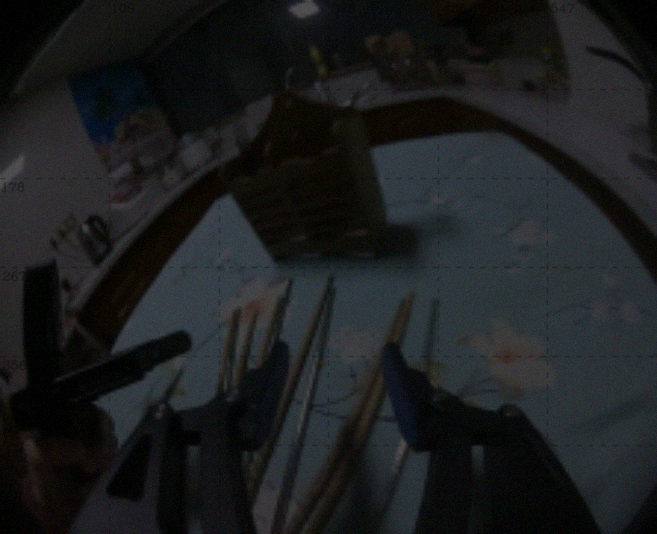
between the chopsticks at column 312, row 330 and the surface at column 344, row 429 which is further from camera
The chopsticks at column 312, row 330, I'd say.
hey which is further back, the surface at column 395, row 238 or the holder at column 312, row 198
Probably the surface at column 395, row 238.
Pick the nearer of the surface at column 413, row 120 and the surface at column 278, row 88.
The surface at column 413, row 120, I think.
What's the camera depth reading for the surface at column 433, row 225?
About 10.2 inches.
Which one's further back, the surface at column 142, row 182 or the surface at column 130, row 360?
I think the surface at column 142, row 182.
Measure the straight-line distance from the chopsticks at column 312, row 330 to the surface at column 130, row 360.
They're about 5.8 inches apart.
